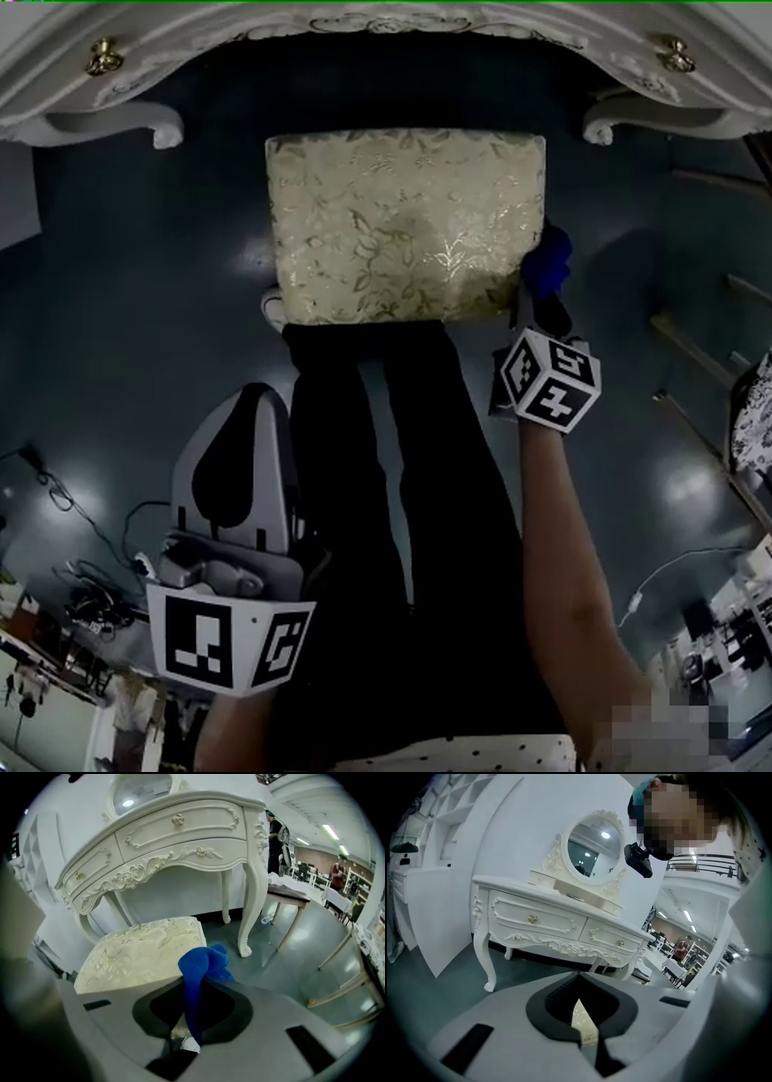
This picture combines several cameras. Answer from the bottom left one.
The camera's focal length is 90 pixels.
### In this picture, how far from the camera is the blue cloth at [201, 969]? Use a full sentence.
The blue cloth at [201, 969] appears at a camera distance of 95 millimeters.

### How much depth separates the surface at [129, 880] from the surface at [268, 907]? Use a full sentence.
The range offset of the surface at [268, 907] beyond the surface at [129, 880] is 617 millimeters.

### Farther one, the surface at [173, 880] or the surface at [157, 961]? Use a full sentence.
Of the surface at [173, 880] and the surface at [157, 961], the more distant from the viewpoint is the surface at [173, 880].

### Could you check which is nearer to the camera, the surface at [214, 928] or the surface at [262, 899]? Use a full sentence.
Of the surface at [262, 899] and the surface at [214, 928], the one nearer the lens is the surface at [262, 899].

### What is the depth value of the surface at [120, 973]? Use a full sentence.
Looking through the camera, the surface at [120, 973] is about 123 millimeters away.

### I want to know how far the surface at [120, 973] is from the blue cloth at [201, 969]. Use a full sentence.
The direct distance between the surface at [120, 973] and the blue cloth at [201, 969] works out to 143 millimeters.

